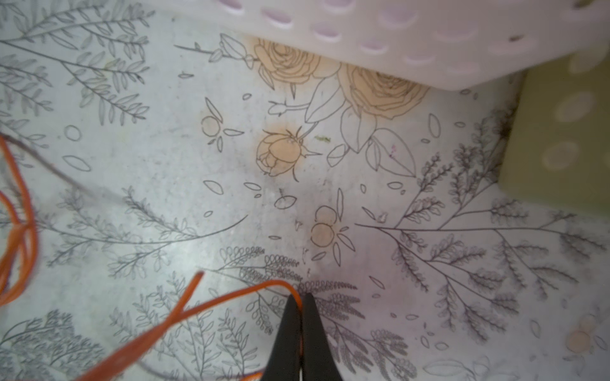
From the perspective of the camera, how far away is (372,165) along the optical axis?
0.304 feet

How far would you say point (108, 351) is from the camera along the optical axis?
0.097m

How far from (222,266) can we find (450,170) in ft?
0.355

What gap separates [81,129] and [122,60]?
3.1 centimetres

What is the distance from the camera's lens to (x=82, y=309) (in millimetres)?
95

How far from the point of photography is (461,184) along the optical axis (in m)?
0.095

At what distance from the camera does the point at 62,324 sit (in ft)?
0.313

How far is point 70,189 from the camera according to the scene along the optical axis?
0.293 ft

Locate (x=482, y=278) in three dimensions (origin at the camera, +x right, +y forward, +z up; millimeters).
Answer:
(85, 100, -41)

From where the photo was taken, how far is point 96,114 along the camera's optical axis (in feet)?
0.284

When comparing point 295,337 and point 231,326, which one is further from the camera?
point 231,326

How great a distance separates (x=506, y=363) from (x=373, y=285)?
0.260 ft

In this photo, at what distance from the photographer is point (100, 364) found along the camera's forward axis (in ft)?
0.318

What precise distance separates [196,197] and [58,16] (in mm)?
82

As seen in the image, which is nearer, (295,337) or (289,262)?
(295,337)

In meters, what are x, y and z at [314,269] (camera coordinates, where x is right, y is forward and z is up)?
(0.006, 0.097, -0.036)
